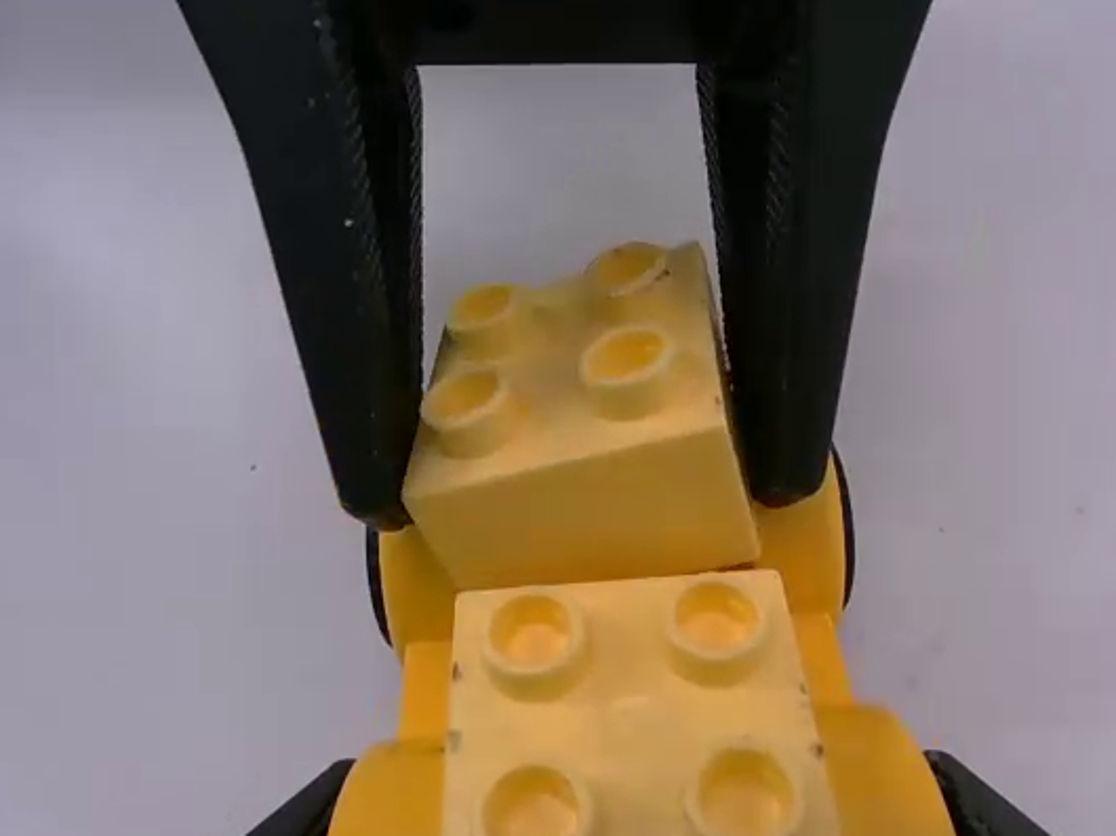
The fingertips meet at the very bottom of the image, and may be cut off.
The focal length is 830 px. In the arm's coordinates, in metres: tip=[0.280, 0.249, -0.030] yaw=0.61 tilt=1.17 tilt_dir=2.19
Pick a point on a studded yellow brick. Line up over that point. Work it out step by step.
Studded yellow brick: at (590, 464)
Going straight down, the gripper lands at: (640, 805)
Error right in the image ~ -0.004 m
Error up in the image ~ 0.022 m
Image right, in the arm's axes = (cos(yaw), sin(yaw)) = (cos(0.61), sin(0.61)) = (0.820, 0.573)
Image up, in the arm's axes = (-sin(yaw), cos(yaw)) = (-0.573, 0.820)
Move = error right * image right + error up * image up = -0.004 * (0.820, 0.573) + 0.022 * (-0.573, 0.820) = (-0.016, 0.016) m
Target = tip + move = (0.280, 0.249) + (-0.016, 0.016) = (0.264, 0.265) m
Distance to move = sqrt((-0.016)**2 + 0.016**2) = 0.023 m
Lined up already (within 0.02 m)? 0.023 >= 0.02, so no
